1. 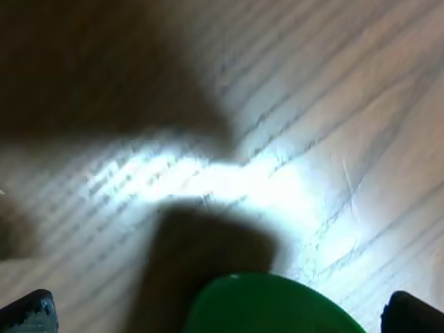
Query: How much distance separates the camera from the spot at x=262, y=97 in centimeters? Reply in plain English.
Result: It's about 10.8 cm away.
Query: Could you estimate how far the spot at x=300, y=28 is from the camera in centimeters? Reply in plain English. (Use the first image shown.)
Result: Roughly 10.3 cm.
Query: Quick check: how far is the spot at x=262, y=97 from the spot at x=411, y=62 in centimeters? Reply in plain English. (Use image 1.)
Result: Best guess: 5.4 cm.
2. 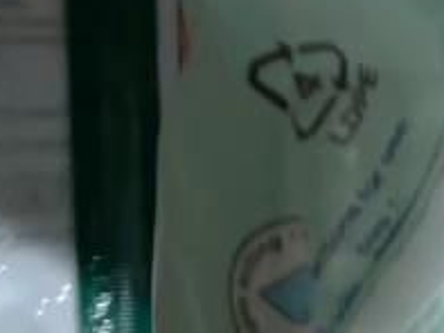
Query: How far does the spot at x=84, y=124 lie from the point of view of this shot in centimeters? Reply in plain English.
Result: Around 16.4 cm.
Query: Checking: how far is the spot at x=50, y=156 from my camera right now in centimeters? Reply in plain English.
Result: Its depth is about 16.2 cm.
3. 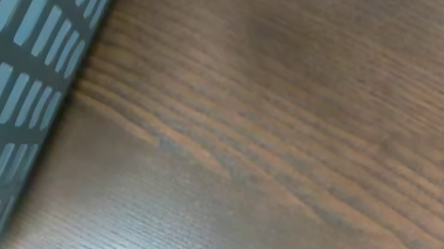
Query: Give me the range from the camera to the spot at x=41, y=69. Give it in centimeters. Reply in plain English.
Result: It's roughly 23.8 cm from the lens.
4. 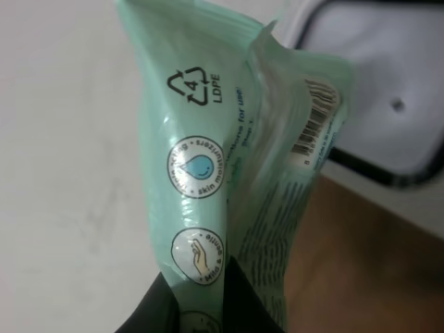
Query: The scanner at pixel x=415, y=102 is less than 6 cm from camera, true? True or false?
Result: False.
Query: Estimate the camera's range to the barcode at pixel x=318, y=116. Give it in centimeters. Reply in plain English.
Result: 9.9 cm, roughly.
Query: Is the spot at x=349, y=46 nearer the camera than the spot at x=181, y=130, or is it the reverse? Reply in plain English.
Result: The nearer one is the spot at x=181, y=130.
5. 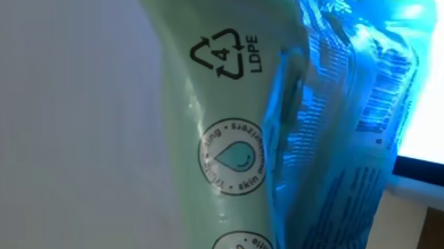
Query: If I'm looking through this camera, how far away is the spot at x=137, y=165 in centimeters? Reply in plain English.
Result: It's 21.1 cm away.
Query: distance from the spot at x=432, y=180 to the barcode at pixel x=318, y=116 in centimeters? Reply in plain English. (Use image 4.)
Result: The distance is about 5.5 cm.
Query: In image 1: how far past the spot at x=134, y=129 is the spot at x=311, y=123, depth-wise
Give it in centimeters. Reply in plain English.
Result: It's 2.1 cm farther away.
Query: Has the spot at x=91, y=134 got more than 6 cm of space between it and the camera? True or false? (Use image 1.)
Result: True.
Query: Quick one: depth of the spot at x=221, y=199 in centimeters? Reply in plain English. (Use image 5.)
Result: Looks like 6.9 cm.
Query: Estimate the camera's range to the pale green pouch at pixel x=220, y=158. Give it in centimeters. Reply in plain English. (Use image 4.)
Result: Roughly 6.9 cm from the viewpoint.
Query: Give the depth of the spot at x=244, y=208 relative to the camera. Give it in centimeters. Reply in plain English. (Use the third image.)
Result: The spot at x=244, y=208 sits about 33.1 cm away.
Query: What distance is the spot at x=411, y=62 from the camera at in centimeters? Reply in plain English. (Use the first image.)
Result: 12.2 cm, roughly.
